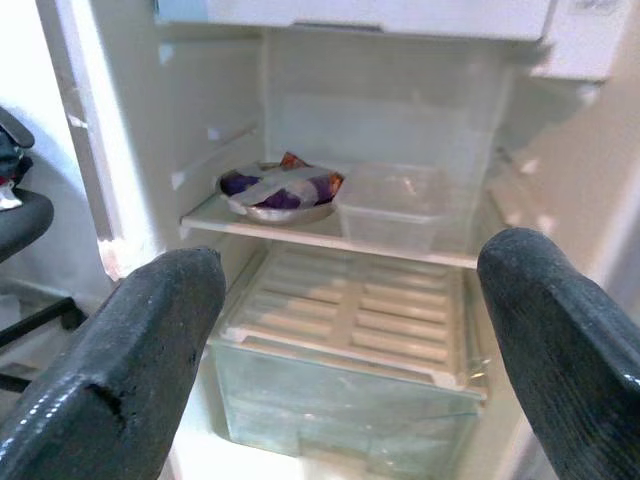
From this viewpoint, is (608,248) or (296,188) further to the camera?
(296,188)

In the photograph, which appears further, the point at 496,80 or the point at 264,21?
the point at 496,80

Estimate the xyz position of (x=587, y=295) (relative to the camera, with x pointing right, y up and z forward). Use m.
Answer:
(0.046, -0.010, 0.068)

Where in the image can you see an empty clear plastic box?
(392, 205)

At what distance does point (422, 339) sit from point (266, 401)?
0.244 meters

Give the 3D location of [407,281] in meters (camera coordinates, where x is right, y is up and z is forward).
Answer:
(0.141, -0.071, 0.642)

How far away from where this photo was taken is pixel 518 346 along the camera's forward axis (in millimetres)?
84

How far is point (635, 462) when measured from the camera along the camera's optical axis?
0.056m

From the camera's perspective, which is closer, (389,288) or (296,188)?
(296,188)

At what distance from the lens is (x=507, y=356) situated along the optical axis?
9.0 centimetres

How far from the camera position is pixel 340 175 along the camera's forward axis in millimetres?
533

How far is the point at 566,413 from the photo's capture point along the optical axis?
6.8 cm

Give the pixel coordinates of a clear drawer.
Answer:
[351,400]

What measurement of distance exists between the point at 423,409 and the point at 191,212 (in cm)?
37.7

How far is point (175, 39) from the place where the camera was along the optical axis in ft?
1.329

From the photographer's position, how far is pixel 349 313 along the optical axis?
57.7 centimetres

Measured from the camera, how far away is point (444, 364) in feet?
1.626

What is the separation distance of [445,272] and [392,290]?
0.106 meters

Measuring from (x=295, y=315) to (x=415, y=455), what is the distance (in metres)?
0.266
